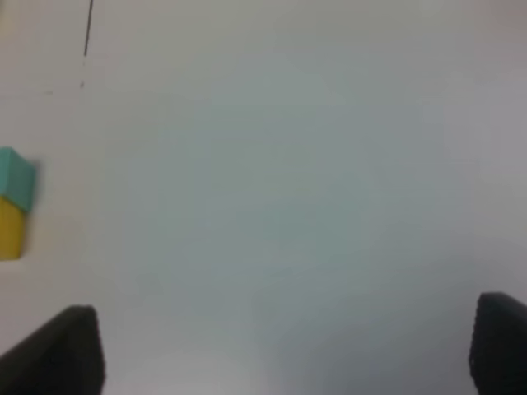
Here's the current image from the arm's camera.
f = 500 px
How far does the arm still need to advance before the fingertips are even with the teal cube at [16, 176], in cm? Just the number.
27.0

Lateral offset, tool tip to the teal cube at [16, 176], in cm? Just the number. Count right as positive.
-18.4

